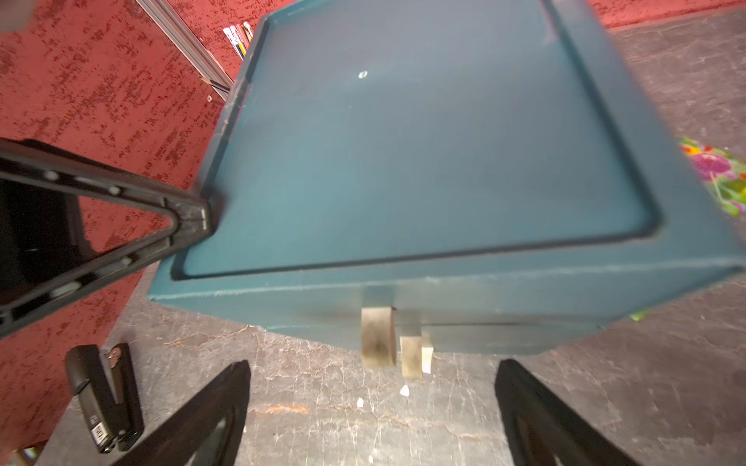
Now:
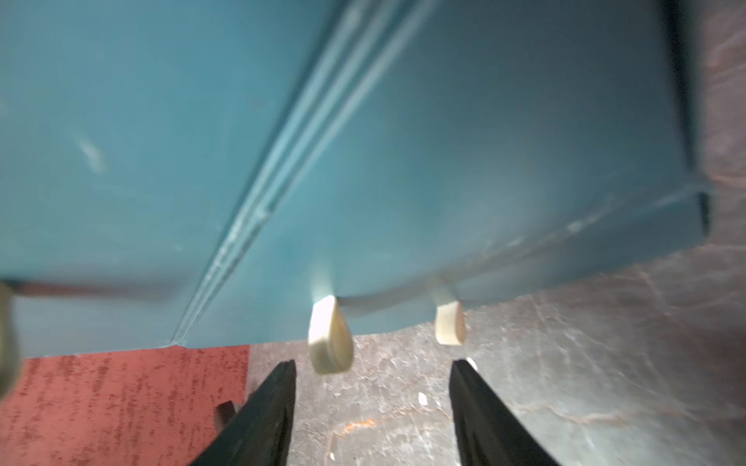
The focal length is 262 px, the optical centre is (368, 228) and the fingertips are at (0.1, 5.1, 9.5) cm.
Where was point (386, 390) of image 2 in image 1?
[327, 388]
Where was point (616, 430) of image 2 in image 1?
[474, 443]
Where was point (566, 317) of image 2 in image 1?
[470, 381]
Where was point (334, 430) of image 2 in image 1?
[255, 407]
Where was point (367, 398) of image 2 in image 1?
[305, 390]
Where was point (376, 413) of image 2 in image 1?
[311, 403]
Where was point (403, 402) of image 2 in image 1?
[341, 401]
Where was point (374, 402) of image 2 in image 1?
[312, 394]
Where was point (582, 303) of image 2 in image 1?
[480, 378]
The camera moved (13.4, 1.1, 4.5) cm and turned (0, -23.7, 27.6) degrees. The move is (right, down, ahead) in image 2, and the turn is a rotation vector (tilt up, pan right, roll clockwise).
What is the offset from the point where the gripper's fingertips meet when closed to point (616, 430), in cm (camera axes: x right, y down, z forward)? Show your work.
Match in image 1: (474, 443)
Lens distortion: small, but non-square pixels can throw off triangulation
Depth ≈ 11.0 cm
Right of the camera ≈ 10.5 cm
Down from the camera ≈ 7.9 cm
Offset = (right, down, depth) - fingertips = (10.5, 7.9, 11.0) - (0.1, 5.1, 9.5) = (10.4, 2.8, 1.5) cm
Would closing now pinch that exact spot? no
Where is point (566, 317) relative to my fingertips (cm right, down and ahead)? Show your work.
Match in image 1: (470, 381)
Lens distortion: small
With the camera's turn undone = (470, 381) rotated by (0, 23.7, -27.6) degrees = (723, 319)
Parallax in x = 723 - 566 = 157 px
Pixels from centre = 723 - 368 = 355 px
Depth = (focal length × move right - pixels from centre × move ahead) / parallax = (262 × 13.4 - 355 × 4.5) / 157 = (3510.8 - 1597.5) / 157 = 1913.3 / 157 = 12.2 cm
Right of the camera ≈ 9.3 cm
Down from the camera ≈ 3.9 cm
Offset = (right, down, depth) - fingertips = (9.3, 3.9, 12.2) - (0.1, 5.1, 9.5) = (9.2, -1.2, 2.7) cm
Would closing now pinch that exact spot? no
